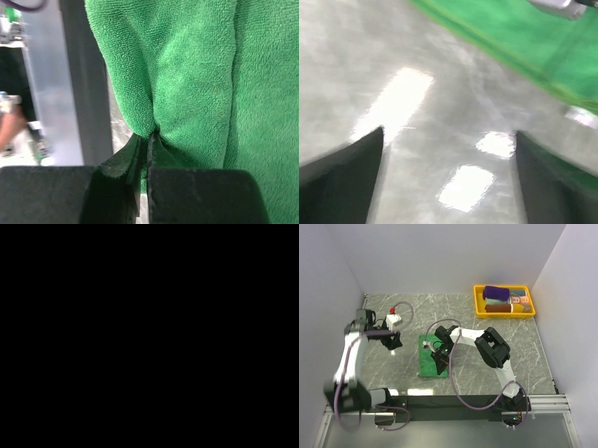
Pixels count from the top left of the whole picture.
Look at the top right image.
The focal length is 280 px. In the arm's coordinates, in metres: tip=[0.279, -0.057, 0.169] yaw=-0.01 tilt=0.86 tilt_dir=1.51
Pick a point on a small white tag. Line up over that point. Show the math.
Small white tag: pixel (584, 116)
Going straight down, the gripper lands at: (447, 113)
Offset right in the image ≈ 0.159 m
Offset up in the image ≈ -0.002 m
Image right, in the arm's axes = (cos(yaw), sin(yaw)) = (cos(-0.01), sin(-0.01)) = (1.000, -0.010)
Image up, in the arm's axes = (-sin(yaw), cos(yaw)) = (0.010, 1.000)
Move = offset right × image right + offset up × image up = 0.159 × (1.000, -0.010) + (-0.002) × (0.010, 1.000) = (0.159, -0.004) m
New position = tip + move = (0.279, -0.057) + (0.159, -0.004) = (0.438, -0.061) m
Distance to move = √(0.159² + (-0.004)²) = 0.159 m
Already lined up (within 0.02 m)? 0.159 ≥ 0.02, so no
